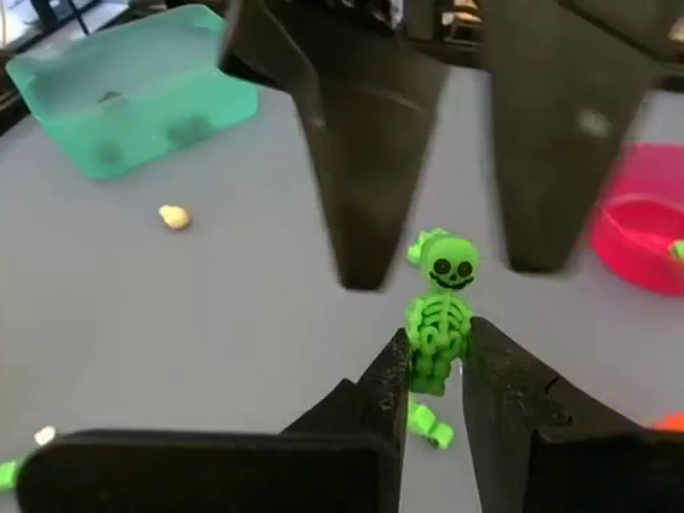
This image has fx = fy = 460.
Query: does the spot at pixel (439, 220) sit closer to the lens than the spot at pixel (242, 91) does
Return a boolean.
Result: True
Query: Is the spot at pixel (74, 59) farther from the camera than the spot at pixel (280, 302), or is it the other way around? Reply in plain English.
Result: That would be the spot at pixel (74, 59).
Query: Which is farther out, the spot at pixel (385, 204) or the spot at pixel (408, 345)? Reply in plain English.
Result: The spot at pixel (385, 204) is more distant.
